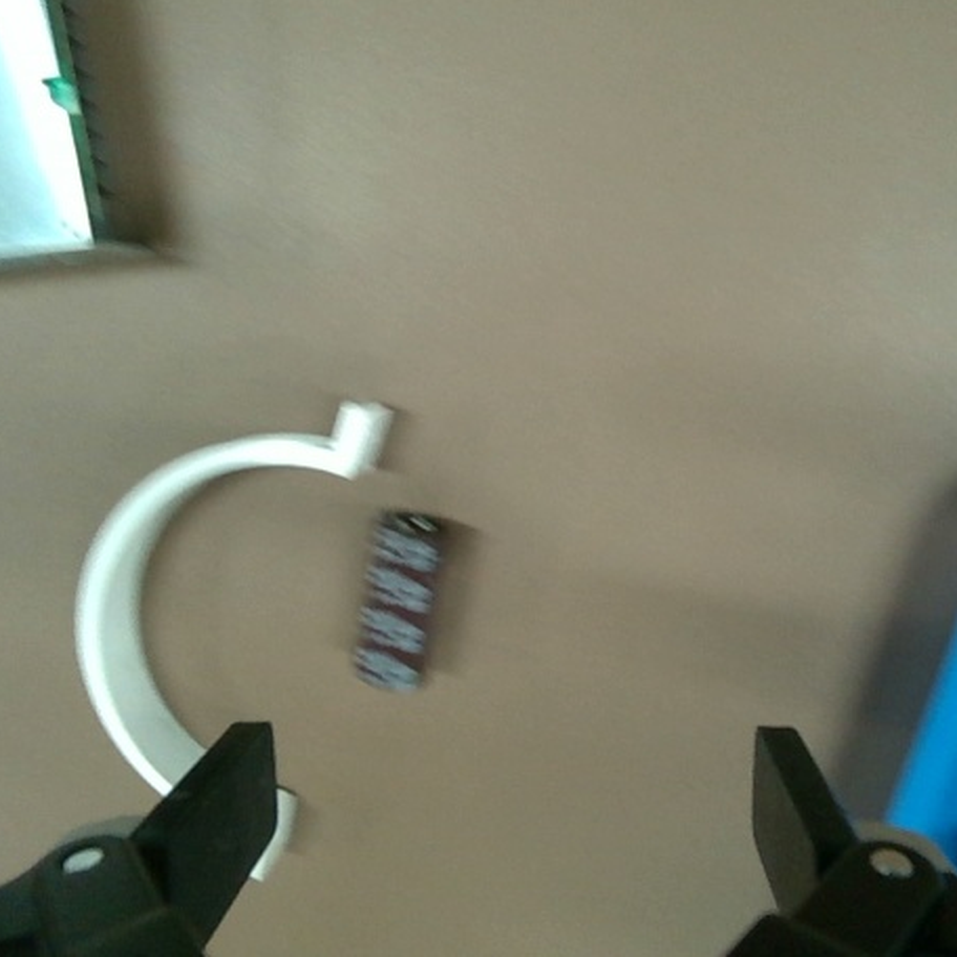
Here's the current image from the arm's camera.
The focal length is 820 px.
If the white curved bracket is dragged toward the dark terminal strip, which side of the white curved bracket trails, right or left?
(1) right
(2) left
Answer: (2) left
To stop the dark terminal strip from being pushed sideways into the white curved bracket, which side of the dark terminal strip should a stopper go on, left or right, as the camera sees it?
(1) left
(2) right
Answer: (1) left
